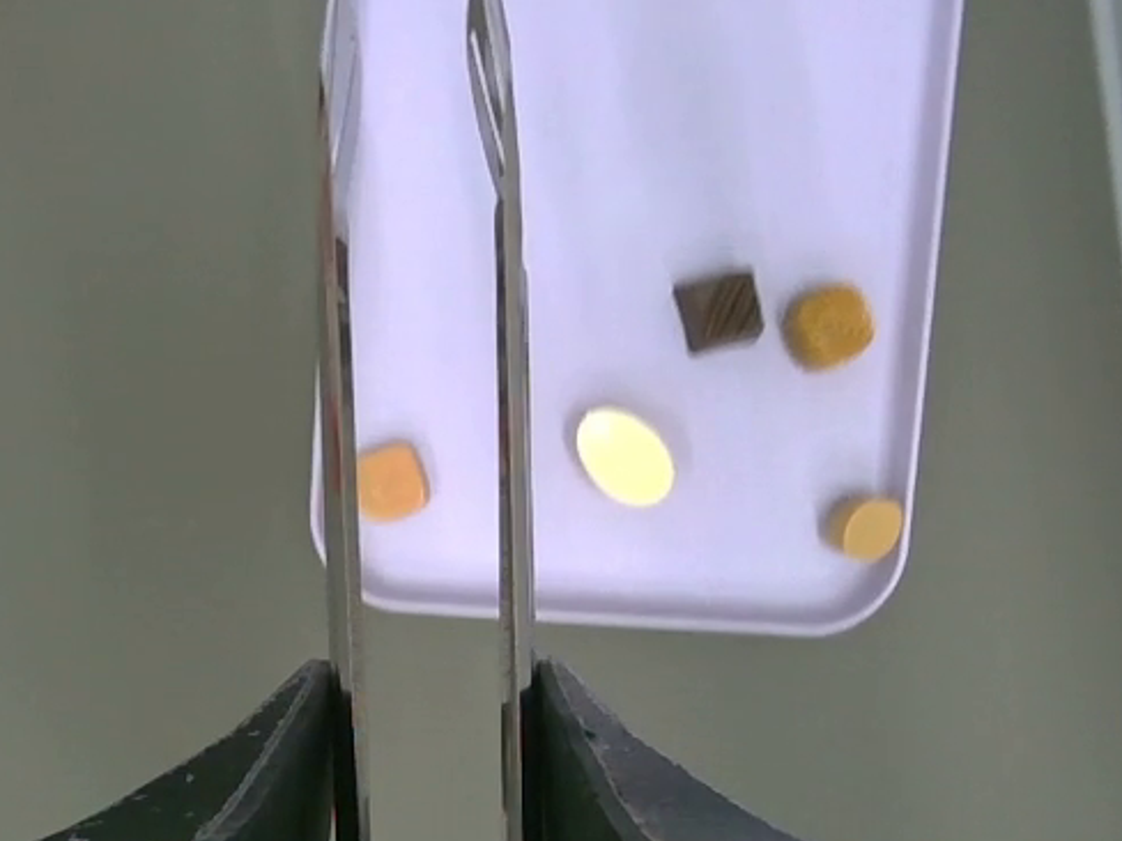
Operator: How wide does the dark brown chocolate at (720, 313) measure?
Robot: 2.8 centimeters
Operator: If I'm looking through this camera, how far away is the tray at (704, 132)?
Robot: 33.0 centimeters
